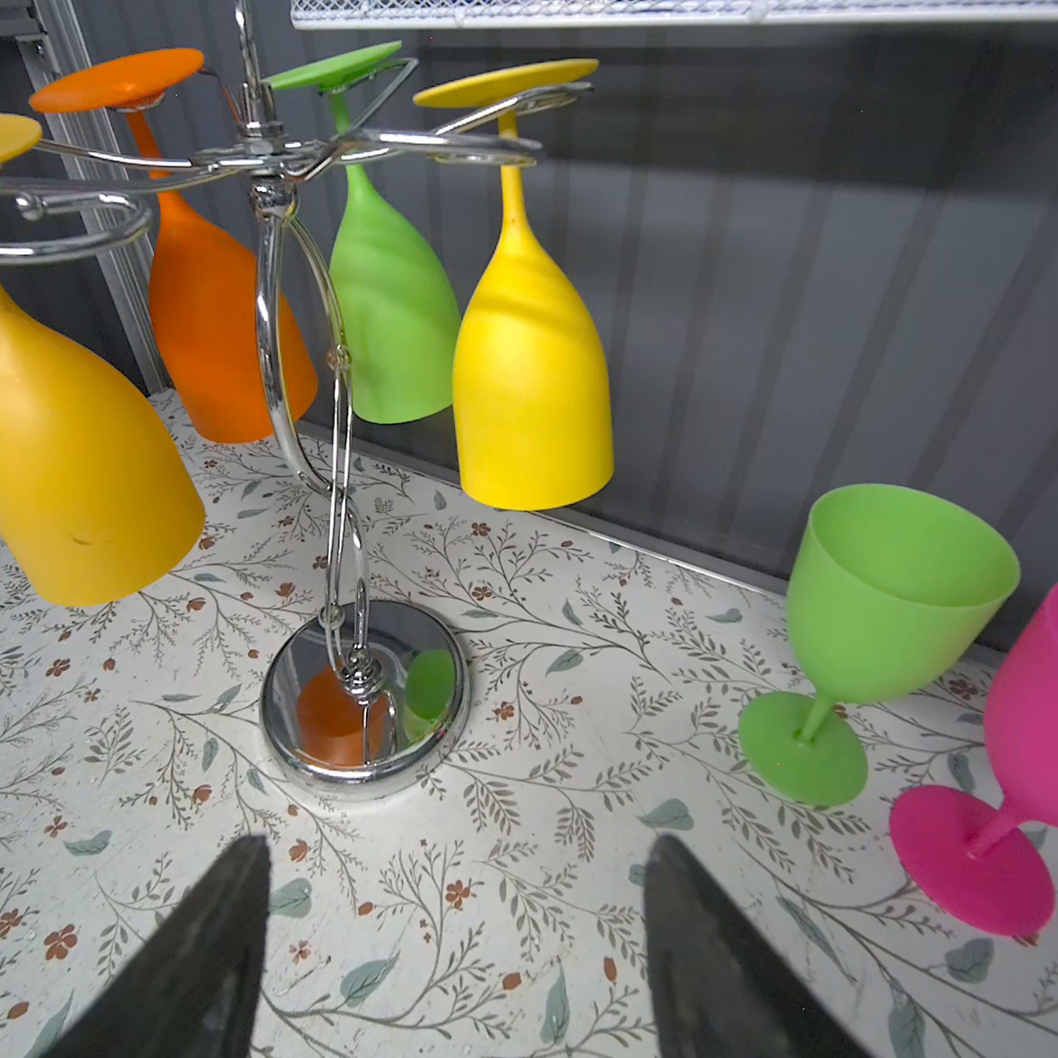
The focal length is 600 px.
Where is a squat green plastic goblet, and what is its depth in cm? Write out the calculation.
Pixel: (902, 572)
Edges: (750, 763), (948, 502)
Span in pixels = √((948 − 750)² + (763 − 502)²) = 328 px
Physical span ≈ 18.4 cm
Distance from the camera = focal length × physical span ÷ span in pixels = 600 × 18.4 ÷ 328 = 33.7 cm
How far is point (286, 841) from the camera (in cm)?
36.1
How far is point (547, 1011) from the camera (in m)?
0.296
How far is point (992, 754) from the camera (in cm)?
28.1
